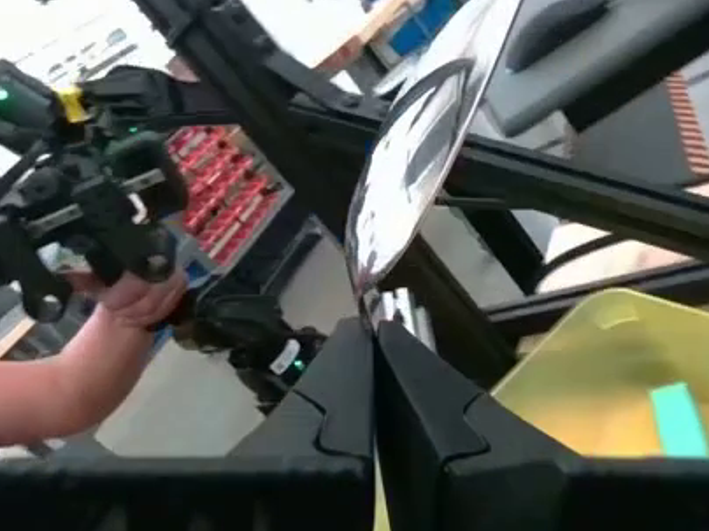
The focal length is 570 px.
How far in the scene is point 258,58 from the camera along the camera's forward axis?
0.937 ft

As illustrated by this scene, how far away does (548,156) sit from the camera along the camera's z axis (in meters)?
0.270

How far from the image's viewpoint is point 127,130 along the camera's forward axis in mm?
482

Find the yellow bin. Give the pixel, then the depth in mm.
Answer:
(660, 351), 295 mm

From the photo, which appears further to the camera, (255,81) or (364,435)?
(255,81)

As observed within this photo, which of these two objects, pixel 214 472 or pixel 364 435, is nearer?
pixel 214 472

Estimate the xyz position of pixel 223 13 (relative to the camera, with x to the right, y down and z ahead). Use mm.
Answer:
(-65, -126, 275)

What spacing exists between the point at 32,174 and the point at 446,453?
0.415 meters

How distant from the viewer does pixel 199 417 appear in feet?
8.745

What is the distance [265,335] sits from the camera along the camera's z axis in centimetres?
51.7

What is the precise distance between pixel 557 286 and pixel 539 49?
0.344m

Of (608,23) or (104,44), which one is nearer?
(608,23)

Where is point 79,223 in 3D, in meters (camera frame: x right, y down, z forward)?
(-0.201, -0.031, 0.402)

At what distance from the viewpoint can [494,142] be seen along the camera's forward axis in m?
0.277

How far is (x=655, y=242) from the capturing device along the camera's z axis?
25.7 centimetres

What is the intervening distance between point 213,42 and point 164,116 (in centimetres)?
23.9

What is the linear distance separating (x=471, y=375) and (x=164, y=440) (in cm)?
268.3

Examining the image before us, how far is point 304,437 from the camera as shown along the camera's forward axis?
6.4 cm
